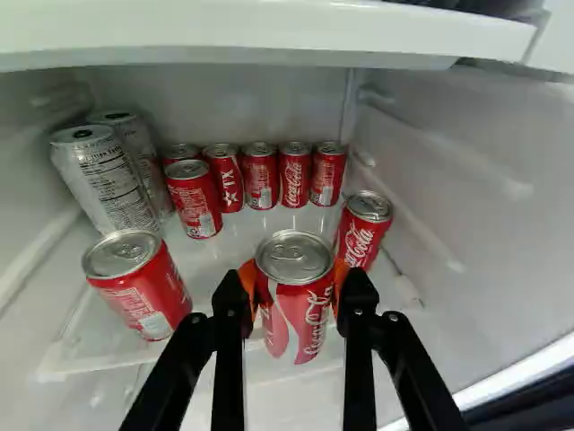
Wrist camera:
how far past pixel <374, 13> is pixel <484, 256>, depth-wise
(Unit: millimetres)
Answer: 97 millimeters
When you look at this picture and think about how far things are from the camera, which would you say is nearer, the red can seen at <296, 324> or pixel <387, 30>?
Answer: pixel <387, 30>
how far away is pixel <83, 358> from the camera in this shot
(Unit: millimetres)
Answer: 197 millimeters
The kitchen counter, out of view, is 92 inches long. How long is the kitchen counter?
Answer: The kitchen counter is 92 inches long.
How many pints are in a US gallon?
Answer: 8 pints
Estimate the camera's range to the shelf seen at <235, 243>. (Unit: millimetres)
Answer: 329 millimeters
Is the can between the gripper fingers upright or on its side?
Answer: Upright
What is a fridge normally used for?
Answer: Keeping food and drinks cold
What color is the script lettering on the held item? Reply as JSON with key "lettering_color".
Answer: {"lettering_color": "white"}
